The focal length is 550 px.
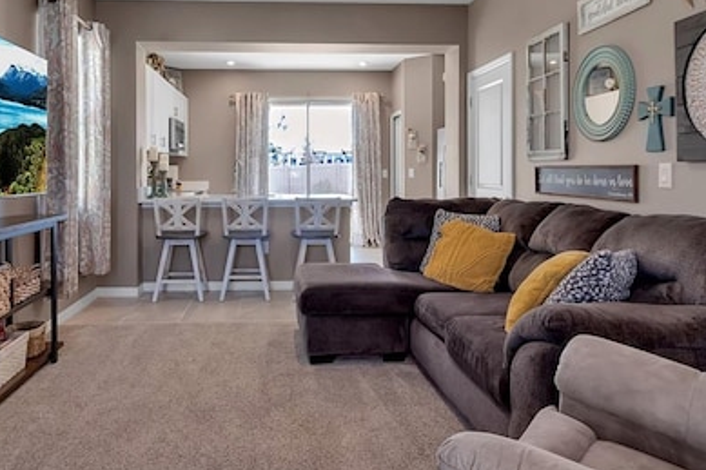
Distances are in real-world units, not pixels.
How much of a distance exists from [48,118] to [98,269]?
1514 millimetres

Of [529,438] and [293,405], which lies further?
[293,405]

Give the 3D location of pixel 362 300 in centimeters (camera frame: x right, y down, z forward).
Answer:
(4, 37, 330)

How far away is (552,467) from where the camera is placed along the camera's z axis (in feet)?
3.44

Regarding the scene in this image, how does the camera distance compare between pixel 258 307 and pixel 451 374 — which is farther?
pixel 258 307

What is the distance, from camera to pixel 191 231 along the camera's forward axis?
15.7ft

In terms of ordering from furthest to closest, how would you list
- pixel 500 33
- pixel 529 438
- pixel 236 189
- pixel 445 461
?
pixel 236 189 > pixel 500 33 > pixel 529 438 > pixel 445 461

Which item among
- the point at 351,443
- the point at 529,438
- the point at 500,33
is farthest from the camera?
the point at 500,33

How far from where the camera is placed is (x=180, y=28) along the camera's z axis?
465 cm

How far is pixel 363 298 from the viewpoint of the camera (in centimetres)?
330

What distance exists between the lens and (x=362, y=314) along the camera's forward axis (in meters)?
3.33

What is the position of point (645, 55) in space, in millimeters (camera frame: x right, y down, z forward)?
(1458, -917, 2850)

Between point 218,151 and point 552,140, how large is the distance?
212 inches

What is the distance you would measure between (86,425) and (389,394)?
57.8 inches

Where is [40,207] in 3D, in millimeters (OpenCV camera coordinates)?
(-2188, -191, 3635)

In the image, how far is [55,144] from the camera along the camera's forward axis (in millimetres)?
3551

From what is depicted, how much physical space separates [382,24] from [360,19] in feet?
0.69

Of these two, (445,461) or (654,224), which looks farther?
(654,224)

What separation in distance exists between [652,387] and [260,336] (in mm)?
2799

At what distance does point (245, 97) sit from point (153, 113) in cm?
252

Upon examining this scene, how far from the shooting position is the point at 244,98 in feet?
25.7

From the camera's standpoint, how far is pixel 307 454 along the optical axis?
7.54 feet

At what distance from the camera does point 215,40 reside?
15.6ft
